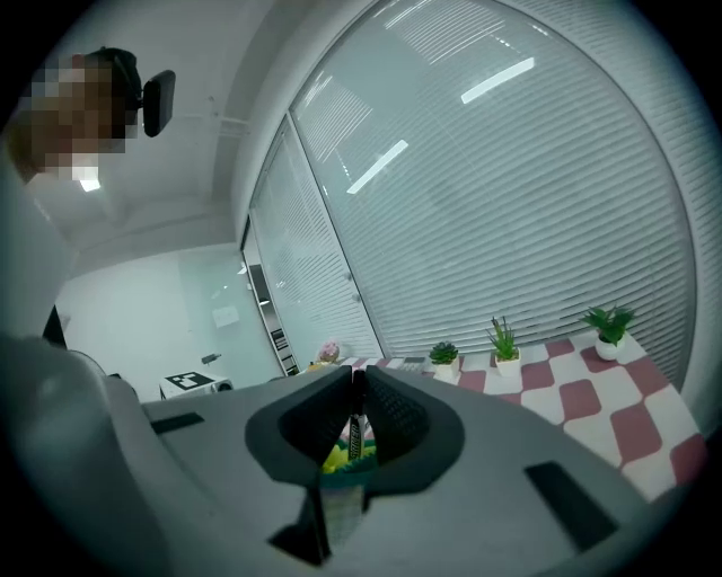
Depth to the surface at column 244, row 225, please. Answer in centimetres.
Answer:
174
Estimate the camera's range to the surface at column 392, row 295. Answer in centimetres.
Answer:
61
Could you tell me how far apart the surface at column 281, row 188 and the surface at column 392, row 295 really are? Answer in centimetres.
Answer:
102
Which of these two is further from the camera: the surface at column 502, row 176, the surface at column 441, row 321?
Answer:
surface at column 441, row 321
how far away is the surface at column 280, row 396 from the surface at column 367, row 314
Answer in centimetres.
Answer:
62
